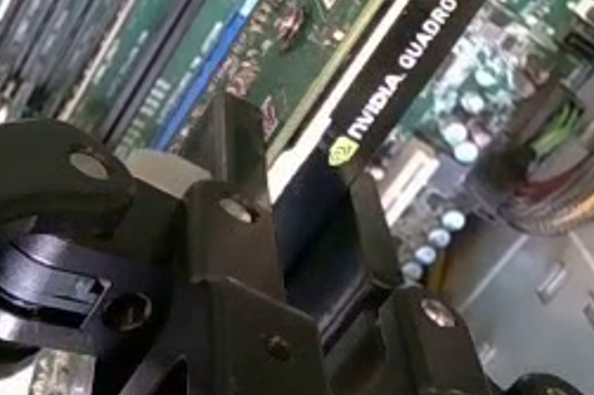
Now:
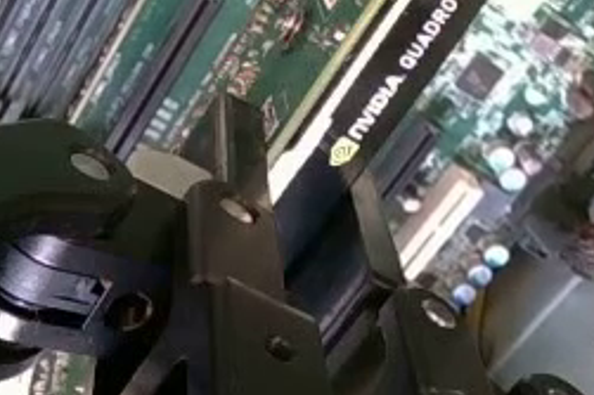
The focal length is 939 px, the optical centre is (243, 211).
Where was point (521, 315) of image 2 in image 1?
[475, 273]
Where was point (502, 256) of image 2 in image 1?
[459, 221]
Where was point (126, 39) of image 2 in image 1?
[123, 26]
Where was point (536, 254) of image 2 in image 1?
[486, 217]
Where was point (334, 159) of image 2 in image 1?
moved
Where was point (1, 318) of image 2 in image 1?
on the gripper
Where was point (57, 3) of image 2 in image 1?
out of view
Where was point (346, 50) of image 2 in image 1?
moved
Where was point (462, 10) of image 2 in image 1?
on the gripper
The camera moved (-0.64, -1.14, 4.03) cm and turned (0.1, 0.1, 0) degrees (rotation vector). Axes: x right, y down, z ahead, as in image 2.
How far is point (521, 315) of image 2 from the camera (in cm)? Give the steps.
Match in image 1: (475, 273)
Lens distortion: small
With the camera's turn undone = (475, 273) rotated by (-0.1, -0.1, 0) degrees = (473, 275)
Parallax in x = 473 - 521 = -48 px
Pixels from centre = 473 - 243 = 230 px
Depth = (focal length * move right - pixels from centre * move ahead) / parallax = (939 * (-0.64) - 230 * 4.03) / (-48) = (-600.96 - 926.9) / (-48) = -1527.86 / (-48) = 31.8 cm
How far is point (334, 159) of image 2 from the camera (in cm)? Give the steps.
Match in image 1: it moved, so can't triangulate
Depth: about 13.6 cm
